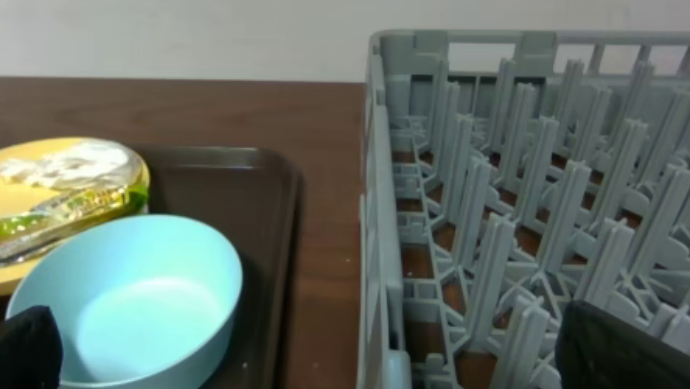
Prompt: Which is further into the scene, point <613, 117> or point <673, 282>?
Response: point <613, 117>

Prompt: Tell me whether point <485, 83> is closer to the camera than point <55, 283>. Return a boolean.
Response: false

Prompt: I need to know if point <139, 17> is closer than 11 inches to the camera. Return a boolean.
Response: false

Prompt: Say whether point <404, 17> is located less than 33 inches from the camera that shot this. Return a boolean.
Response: true

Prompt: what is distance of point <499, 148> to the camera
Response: around 18.1 inches

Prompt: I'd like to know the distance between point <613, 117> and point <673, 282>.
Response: around 7.4 inches

